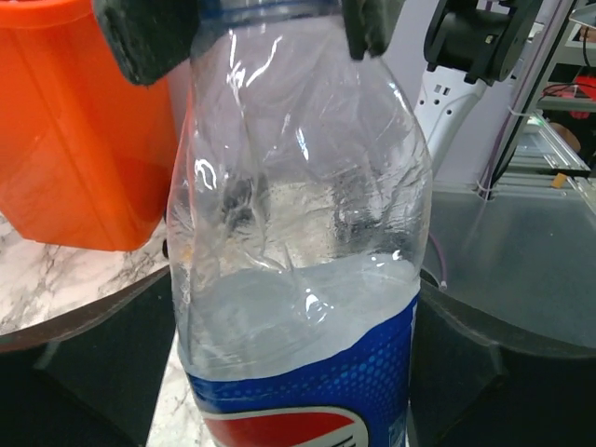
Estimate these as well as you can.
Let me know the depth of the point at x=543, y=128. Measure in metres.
0.99
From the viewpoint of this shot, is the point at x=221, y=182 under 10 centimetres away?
yes
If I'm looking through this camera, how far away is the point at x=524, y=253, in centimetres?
65
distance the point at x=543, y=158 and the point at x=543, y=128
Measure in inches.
7
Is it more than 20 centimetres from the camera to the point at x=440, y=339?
no
